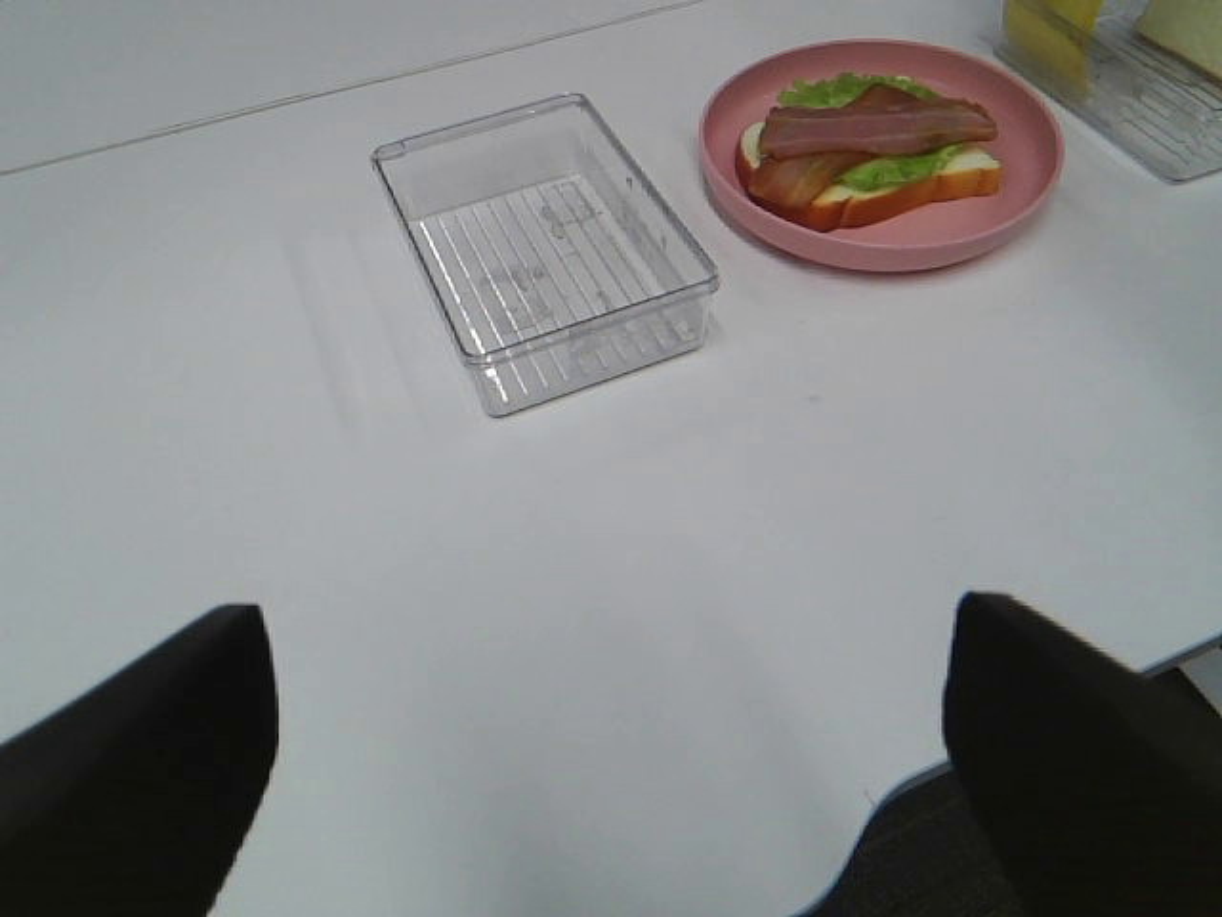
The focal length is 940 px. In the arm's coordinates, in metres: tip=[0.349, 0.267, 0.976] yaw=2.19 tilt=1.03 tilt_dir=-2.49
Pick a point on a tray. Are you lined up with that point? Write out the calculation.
Tray: at (569, 281)
Where the gripper would land if lowered vertically: below the picture
Gap right in the picture ≈ -0.027 m
Gap up in the picture ≈ 0.342 m
Picture right, in the arm's axes = (cos(yaw), sin(yaw)) = (cos(2.19), sin(2.19)) = (-0.580, 0.814)
Picture up, in the arm's axes = (-sin(yaw), cos(yaw)) = (-0.814, -0.580)
Move = gap right · picture right + gap up · picture up = -0.027 · (-0.580, 0.814) + 0.342 · (-0.814, -0.580) = (-0.263, -0.220) m
New position = tip + move = (0.349, 0.267) + (-0.263, -0.220) = (0.086, 0.047) m
Distance to move = √((-0.263)² + (-0.220)²) = 0.343 m
Lined up (within 0.02 m)? 0.343 ≥ 0.02, so no
